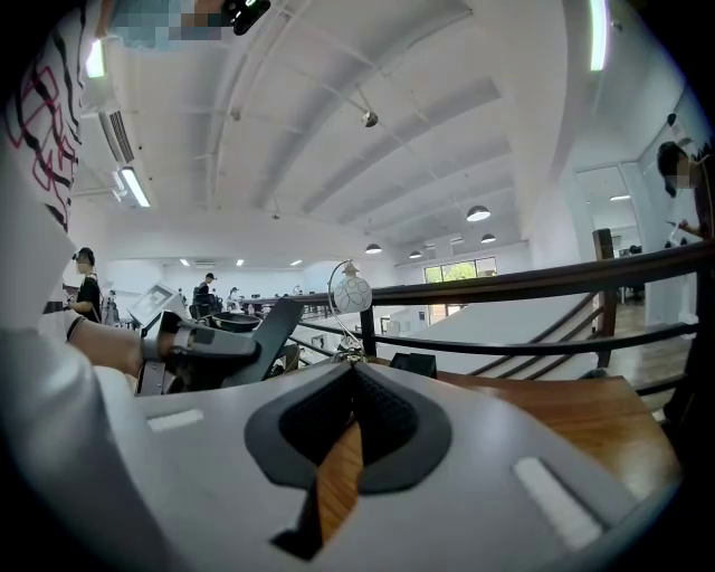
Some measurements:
Operator: What's the depth to the white globe at (350, 293) in meters? Number only.
Robot: 0.58
Operator: What distance is pixel (232, 149) from the camera at in meters? Number only.
Robot: 2.37
Operator: Can you tell how far pixel (228, 375) is from the camera in meters? Number only.
Robot: 0.15
Operator: camera to pixel (241, 194) distance pls
Report lengths in meters. Number only.
Robot: 3.93
Operator: What's the straight distance from pixel (286, 220) over to the white globe at (350, 293) in meters? Number only.
Robot: 5.68
Operator: Please tell me the depth of pixel (284, 317) as seen from the camera. Report lengths in meters. Number only.
Robot: 0.24
